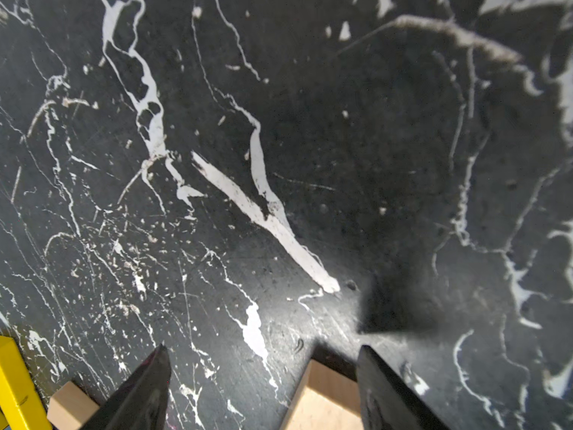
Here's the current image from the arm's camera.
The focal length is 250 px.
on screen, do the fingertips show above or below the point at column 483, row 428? above
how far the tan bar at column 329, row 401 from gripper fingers roughly 3.3 centimeters
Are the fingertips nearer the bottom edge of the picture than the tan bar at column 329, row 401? no
